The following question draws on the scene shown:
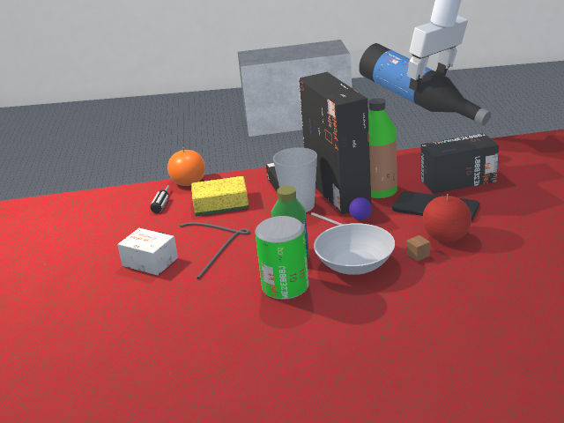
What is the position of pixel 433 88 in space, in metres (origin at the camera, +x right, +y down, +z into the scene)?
(0.302, -0.245, 1.508)

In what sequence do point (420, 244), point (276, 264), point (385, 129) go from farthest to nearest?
1. point (385, 129)
2. point (420, 244)
3. point (276, 264)

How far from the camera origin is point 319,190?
145.2cm

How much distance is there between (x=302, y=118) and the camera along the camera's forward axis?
1.439 m

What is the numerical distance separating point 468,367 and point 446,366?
0.028 meters

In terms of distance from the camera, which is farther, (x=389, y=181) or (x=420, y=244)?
(x=389, y=181)

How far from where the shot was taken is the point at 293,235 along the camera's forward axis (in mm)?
1110

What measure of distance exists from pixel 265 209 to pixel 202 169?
17.6 cm

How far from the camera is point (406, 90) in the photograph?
1.548 metres

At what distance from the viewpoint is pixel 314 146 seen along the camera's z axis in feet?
4.653

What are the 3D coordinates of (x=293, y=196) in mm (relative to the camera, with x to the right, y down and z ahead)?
(17, -23, 1197)

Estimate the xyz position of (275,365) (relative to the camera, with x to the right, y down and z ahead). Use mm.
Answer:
(-9, 209, 1027)

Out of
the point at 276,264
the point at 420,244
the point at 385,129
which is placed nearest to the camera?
the point at 276,264

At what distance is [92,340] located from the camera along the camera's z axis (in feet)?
3.643

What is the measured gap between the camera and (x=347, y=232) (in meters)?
1.263

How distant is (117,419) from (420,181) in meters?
0.760

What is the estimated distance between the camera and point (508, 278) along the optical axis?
115.6 centimetres

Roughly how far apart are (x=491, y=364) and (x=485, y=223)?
36.6 cm

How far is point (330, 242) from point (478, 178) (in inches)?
13.79

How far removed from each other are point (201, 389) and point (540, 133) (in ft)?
3.193

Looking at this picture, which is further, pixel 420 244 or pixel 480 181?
pixel 480 181

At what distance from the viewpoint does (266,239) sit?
110.9cm
